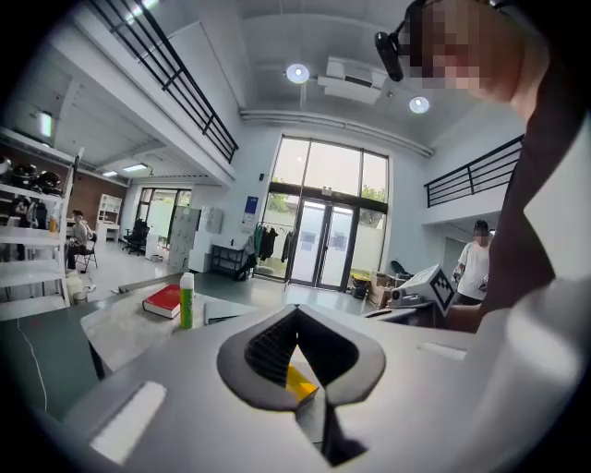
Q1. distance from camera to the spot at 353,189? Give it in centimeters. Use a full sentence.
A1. Looking through the camera, the spot at 353,189 is about 374.1 cm away.

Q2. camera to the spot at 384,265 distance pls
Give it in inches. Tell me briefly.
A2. The spot at 384,265 is at a depth of 129.9 in.

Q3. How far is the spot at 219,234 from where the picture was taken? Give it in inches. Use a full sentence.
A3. In this image, the depth of the spot at 219,234 is roughly 135.9 in.

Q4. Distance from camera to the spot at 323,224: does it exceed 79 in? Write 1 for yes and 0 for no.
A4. 1

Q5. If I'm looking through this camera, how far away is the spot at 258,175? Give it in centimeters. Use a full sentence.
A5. The camera sees the spot at 258,175 at a depth of 356.2 cm.

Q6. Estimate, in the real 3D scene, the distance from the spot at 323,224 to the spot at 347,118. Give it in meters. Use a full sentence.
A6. The vector from the spot at 323,224 to the spot at 347,118 has a length of 3.354 m.

